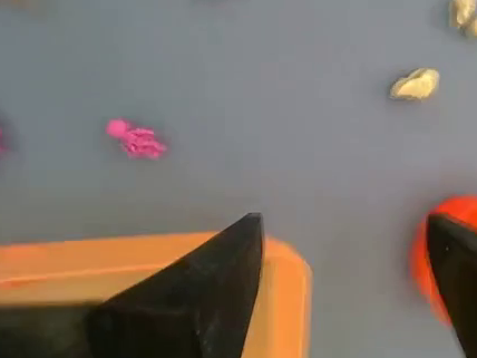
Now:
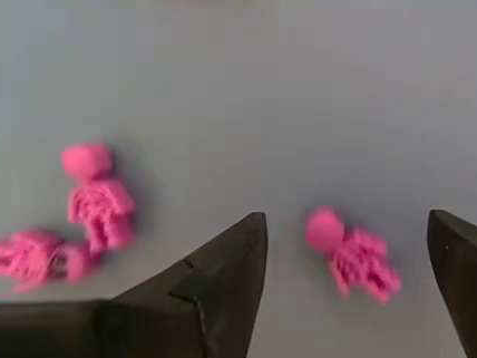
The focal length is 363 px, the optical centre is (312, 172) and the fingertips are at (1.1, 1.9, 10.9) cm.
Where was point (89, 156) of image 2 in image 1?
out of view
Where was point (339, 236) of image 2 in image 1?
[124, 129]
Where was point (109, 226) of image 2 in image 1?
out of view
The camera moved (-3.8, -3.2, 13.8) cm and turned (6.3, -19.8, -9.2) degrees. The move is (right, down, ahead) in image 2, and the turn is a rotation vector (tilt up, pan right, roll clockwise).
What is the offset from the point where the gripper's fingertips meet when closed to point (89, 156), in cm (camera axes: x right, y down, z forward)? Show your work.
In image 1: out of view, so can't triangulate
Estimated depth ≈ 11.1 cm
Right of the camera = (x - centre x) × depth / focal length = (89 - 312) × 11.1 / 363 = -6.8 cm
Down from the camera = (y - centre y) × depth / focal length = (156 - 172) × 11.1 / 363 = -0.5 cm
From the fingertips = (right, down, depth) - fingertips = (-6.8, -0.5, 11.1) - (1.1, 1.9, 10.9) = (-7.9, -2.4, 0.2) cm
Between the fingers? no
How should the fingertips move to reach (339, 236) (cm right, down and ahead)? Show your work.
In image 1: (124, 129)
Lens distortion: small
With the camera's turn undone = (124, 129) rotated by (-6.3, 19.8, 9.2) degrees = (269, 155)
Disparity in y = 155 - 236 = -81 px
Pixels from centre = 155 - 172 = -17 px
Depth = (focal length × move down - pixels from centre × move ahead) / disparity = (363 × (-3.2) - (-17) × 13.8) / (-81) = (-1161.6 - (-234.6)) / (-81) = -927 / (-81) = 11.4 cm
Right of the camera = (x - centre x) × depth / focal length = (339 - 312) × 11.4 / 363 = 0.8 cm
Down from the camera = (y - centre y) × depth / focal length = (236 - 172) × 11.4 / 363 = 2.0 cm
From the fingertips = (right, down, depth) - fingertips = (0.8, 2.0, 11.4) - (1.1, 1.9, 10.9) = (-0.3, 0.1, 0.5) cm
Between the fingers? yes
